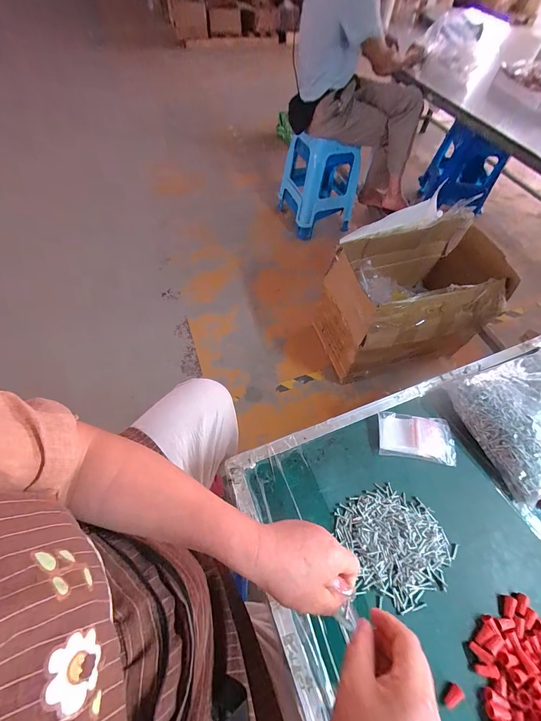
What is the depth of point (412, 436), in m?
0.480
